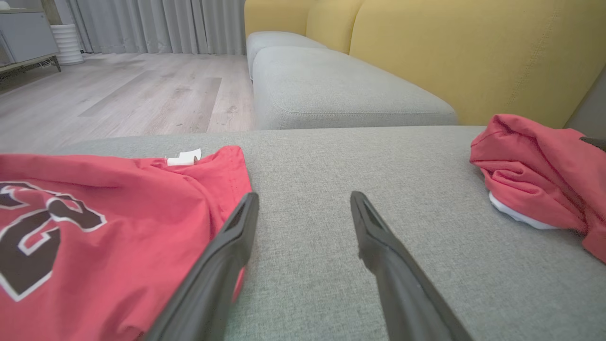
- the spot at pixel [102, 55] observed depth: 2651mm
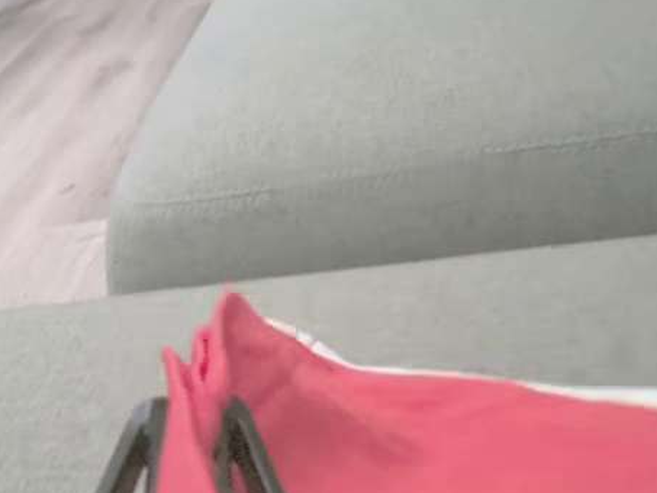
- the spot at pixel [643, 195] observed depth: 462mm
